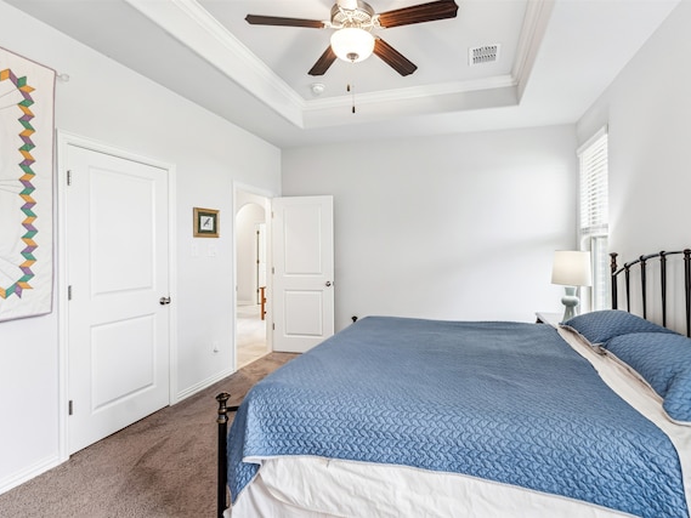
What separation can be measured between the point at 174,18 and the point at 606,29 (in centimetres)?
273

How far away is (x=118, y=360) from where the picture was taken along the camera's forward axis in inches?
112

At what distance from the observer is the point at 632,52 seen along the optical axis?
244 centimetres

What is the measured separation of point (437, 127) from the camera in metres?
4.12

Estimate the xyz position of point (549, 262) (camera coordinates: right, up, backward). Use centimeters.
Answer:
(228, -4, -403)

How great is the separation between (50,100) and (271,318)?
3229 mm

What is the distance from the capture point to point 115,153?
2771 mm

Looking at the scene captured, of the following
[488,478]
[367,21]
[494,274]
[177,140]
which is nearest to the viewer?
[488,478]

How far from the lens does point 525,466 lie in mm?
1214

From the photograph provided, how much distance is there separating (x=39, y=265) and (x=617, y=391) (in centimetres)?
306

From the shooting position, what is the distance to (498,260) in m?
4.18

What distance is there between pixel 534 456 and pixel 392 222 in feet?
11.7

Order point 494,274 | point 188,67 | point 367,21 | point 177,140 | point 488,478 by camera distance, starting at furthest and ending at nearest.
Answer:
point 494,274 > point 177,140 > point 188,67 > point 367,21 > point 488,478

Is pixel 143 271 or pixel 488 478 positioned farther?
pixel 143 271

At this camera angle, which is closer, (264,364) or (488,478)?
(488,478)

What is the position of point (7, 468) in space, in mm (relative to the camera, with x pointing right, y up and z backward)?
(-1882, -1175, -2149)

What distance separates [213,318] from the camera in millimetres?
3803

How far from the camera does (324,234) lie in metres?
4.71

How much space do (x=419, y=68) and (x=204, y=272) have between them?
2.79m

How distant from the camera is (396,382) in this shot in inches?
63.7

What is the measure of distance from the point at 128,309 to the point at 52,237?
2.52 ft

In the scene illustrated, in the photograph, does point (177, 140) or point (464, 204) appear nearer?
point (177, 140)

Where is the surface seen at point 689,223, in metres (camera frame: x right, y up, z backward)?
(1.80, 0.18, -1.85)
